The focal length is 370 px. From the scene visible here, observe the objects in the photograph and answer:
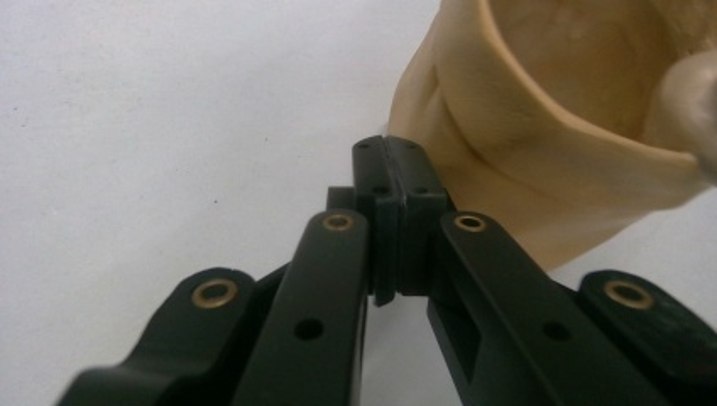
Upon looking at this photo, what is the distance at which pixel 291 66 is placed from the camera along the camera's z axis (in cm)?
15.3

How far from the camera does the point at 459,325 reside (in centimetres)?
7.8

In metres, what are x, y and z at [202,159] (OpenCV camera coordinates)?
(-0.057, -0.016, 0.134)

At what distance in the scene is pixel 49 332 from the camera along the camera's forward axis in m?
0.109

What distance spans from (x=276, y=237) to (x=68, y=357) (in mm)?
69

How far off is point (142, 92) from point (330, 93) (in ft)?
0.240

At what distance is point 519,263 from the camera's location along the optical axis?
67 mm

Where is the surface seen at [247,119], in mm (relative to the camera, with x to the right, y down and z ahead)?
(-42, -32, 142)

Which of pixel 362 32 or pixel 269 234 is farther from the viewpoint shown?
pixel 362 32

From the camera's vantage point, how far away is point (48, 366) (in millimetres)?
106

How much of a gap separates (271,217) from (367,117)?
55mm

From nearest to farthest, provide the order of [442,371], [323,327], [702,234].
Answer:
[323,327] → [442,371] → [702,234]

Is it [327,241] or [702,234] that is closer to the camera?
[327,241]

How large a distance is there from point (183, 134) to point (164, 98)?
18 mm

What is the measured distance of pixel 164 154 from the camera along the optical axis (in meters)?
0.134

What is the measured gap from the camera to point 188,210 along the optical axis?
127 mm

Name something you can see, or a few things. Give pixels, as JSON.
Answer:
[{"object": "cup wall", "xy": [541, 159]}]

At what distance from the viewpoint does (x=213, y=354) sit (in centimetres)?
5.2
